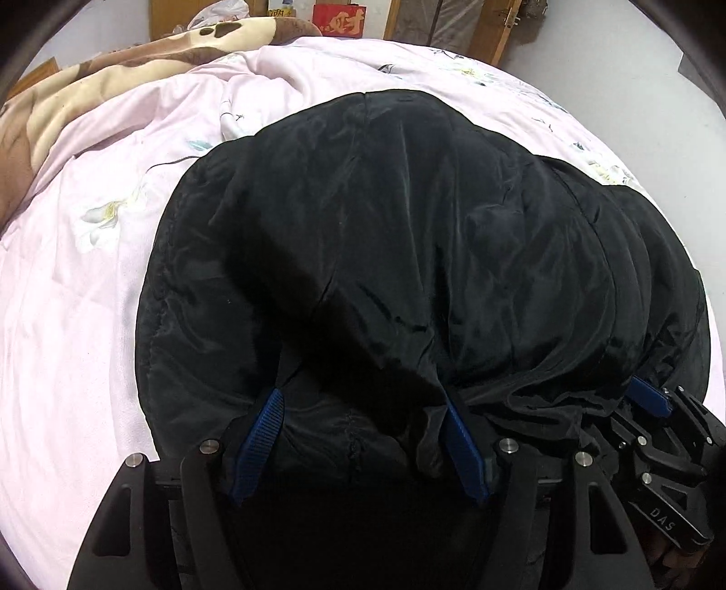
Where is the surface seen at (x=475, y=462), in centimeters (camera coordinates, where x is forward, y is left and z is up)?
(6.8, -3.3, -4.2)

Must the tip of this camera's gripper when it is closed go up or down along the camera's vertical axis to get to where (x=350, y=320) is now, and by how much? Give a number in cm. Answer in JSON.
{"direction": "up", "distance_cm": 3.4}

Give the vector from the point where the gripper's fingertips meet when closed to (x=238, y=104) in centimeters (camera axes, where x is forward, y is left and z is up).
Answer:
(10.0, 14.0, 28.0)

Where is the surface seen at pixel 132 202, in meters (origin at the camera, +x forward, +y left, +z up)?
(0.150, 0.178, 0.089)

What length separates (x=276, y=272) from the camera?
0.097m

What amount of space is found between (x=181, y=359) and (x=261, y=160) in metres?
0.089

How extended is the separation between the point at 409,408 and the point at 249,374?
6.5 cm

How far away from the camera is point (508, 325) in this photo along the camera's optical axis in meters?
0.105

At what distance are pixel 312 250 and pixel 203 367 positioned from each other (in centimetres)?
6.5

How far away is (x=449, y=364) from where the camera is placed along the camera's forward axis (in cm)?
10.4

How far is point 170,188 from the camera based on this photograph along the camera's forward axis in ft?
0.509

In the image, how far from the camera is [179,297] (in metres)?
0.102

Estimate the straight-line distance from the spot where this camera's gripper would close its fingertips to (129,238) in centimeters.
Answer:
17.9

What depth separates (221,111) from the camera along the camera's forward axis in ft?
0.722

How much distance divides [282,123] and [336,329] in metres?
0.101

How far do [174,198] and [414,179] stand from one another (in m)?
0.111

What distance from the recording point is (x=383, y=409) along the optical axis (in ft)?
0.339

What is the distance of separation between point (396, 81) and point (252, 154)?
0.368 metres

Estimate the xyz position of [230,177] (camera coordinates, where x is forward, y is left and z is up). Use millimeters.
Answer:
(102, 57, 61)

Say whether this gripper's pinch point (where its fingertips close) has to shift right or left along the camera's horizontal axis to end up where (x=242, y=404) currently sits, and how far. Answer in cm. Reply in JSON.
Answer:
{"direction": "left", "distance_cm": 4.7}

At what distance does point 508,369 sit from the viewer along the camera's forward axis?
0.351 feet

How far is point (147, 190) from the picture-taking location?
0.497 ft
